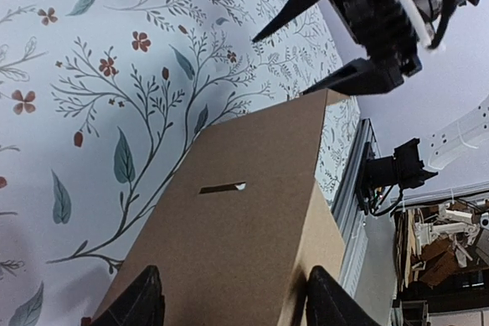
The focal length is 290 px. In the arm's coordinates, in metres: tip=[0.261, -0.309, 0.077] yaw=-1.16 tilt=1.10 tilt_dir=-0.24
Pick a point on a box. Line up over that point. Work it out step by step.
Box: at (237, 233)
Going straight down, the gripper lands at: (234, 282)
Error right in the picture ~ 0.014 m
Error up in the picture ~ 0.018 m
Picture right, in the arm's axes = (cos(yaw), sin(yaw)) = (cos(-1.16), sin(-1.16)) = (0.399, -0.917)
Picture up, in the arm's axes = (-sin(yaw), cos(yaw)) = (0.917, 0.399)
Move = error right * picture right + error up * picture up = 0.014 * (0.399, -0.917) + 0.018 * (0.917, 0.399) = (0.022, -0.006) m
Goal = tip + move = (0.261, -0.309) + (0.022, -0.006) = (0.283, -0.315) m
Length of the move = sqrt(0.022**2 + (-0.006)**2) = 0.023 m
Lined up before moving (within 0.02 m)? 0.023 >= 0.02, so no
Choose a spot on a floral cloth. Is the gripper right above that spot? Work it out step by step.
Floral cloth: at (110, 47)
Going straight down, the gripper lands at: (234, 282)
Error right in the picture ~ -0.028 m
Error up in the picture ~ 0.127 m
Picture right, in the arm's axes = (cos(yaw), sin(yaw)) = (cos(-1.16), sin(-1.16)) = (0.399, -0.917)
Picture up, in the arm's axes = (-sin(yaw), cos(yaw)) = (0.917, 0.399)
Move = error right * picture right + error up * picture up = -0.028 * (0.399, -0.917) + 0.127 * (0.917, 0.399) = (0.105, 0.076) m
Goal = tip + move = (0.261, -0.309) + (0.105, 0.076) = (0.366, -0.233) m
Length of the move = sqrt(0.105**2 + 0.076**2) = 0.130 m
Lined up (within 0.02 m)? 0.130 >= 0.02, so no
